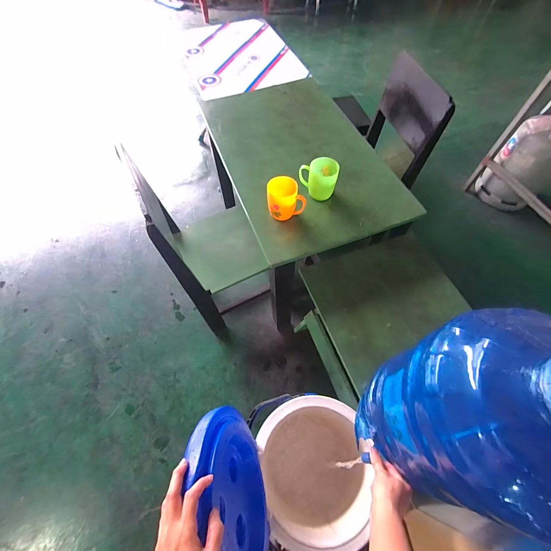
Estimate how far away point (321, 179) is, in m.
0.79
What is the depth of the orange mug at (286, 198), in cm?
78.3
